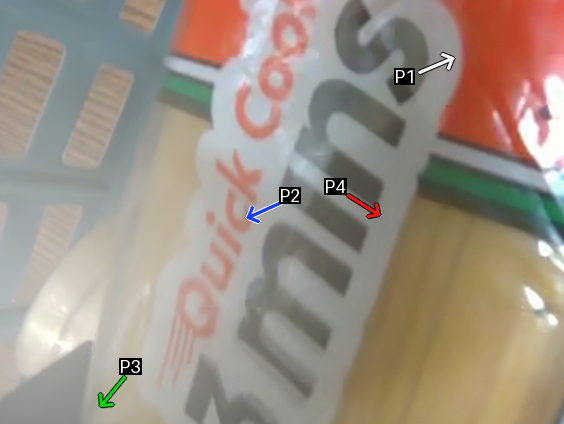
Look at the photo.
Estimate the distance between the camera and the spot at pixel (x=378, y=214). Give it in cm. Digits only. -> 6.2
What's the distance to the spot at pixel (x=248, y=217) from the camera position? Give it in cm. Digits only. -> 6.7
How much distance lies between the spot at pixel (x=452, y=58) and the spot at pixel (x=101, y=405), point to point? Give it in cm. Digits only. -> 6.6
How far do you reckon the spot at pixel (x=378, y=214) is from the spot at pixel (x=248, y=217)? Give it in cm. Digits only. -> 1.7
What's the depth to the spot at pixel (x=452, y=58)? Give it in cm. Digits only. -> 5.9
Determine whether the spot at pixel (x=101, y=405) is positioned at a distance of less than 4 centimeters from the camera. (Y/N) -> N
